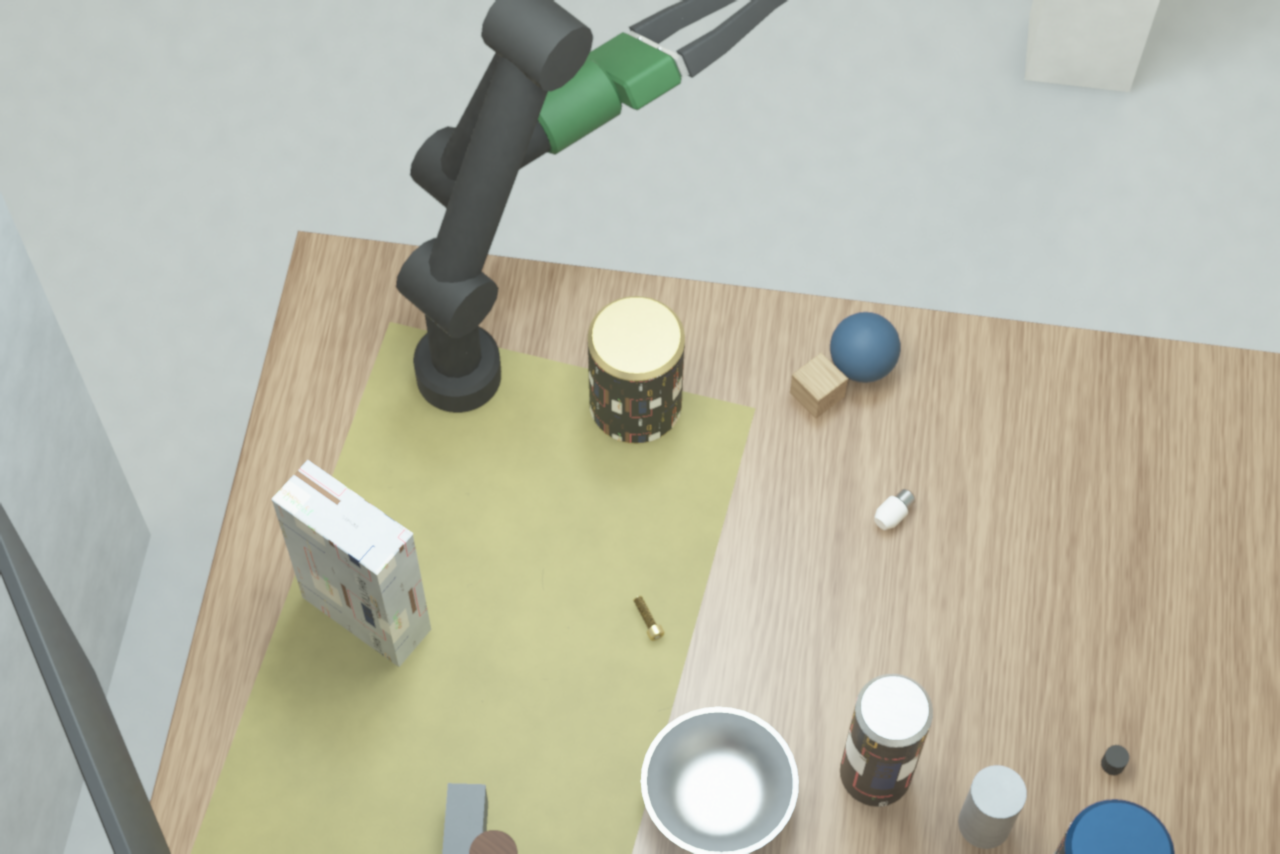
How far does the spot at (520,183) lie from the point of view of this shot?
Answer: 2.70 metres
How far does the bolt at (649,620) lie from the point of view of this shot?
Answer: 1.67 metres
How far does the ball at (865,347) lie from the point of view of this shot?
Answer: 1.73 metres
